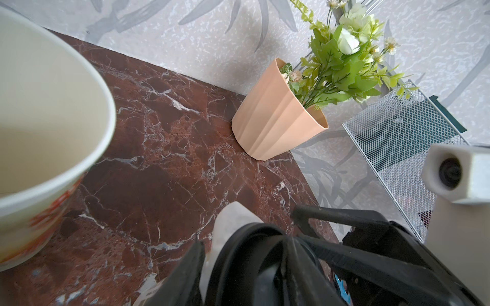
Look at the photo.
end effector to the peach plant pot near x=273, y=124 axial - 29.4 centimetres
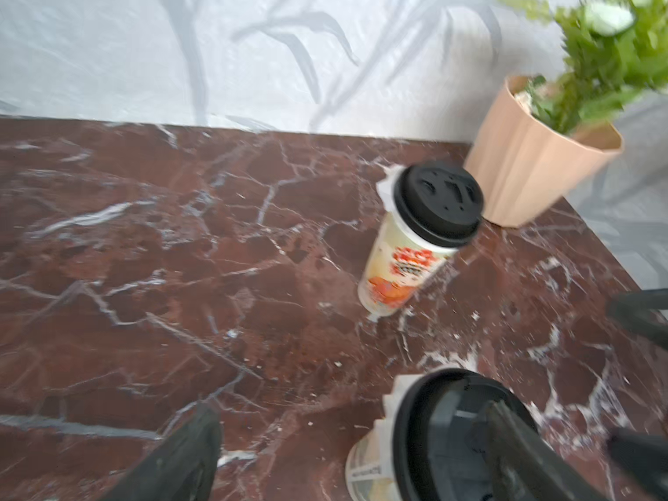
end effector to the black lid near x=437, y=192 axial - 19.7 centimetres
